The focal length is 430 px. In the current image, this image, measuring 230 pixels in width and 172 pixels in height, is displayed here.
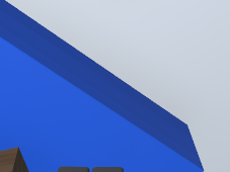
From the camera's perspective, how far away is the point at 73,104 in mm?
291

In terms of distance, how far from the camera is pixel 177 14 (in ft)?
1.079

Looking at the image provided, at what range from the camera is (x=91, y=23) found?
1.079ft

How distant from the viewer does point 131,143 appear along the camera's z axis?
308 mm

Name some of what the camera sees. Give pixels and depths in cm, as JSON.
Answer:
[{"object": "box", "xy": [0, 102], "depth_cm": 28.7}]

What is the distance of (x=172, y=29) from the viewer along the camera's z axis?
1.098 feet

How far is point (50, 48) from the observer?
305 mm
